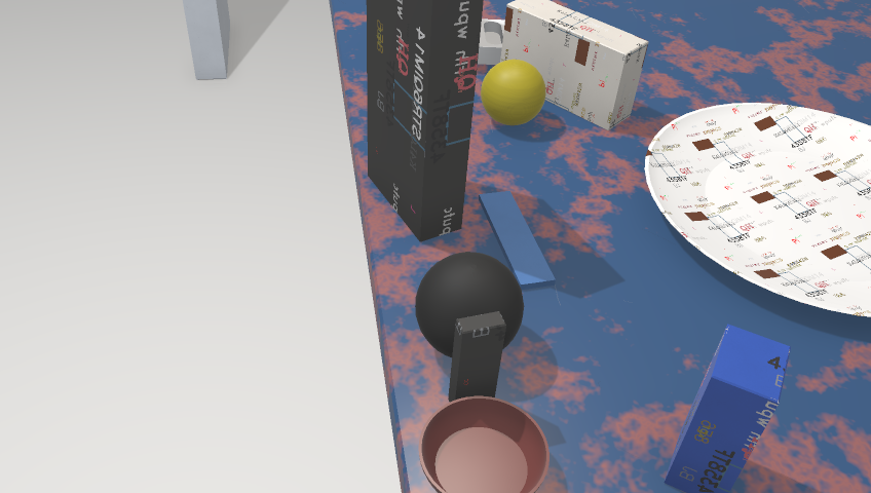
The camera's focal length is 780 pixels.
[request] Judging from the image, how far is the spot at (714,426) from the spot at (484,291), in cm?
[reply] 14.2
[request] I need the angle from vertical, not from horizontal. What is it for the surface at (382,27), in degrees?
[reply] 0
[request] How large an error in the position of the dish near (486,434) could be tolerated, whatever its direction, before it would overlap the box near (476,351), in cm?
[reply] 0.5
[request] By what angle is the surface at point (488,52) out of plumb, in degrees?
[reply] 1
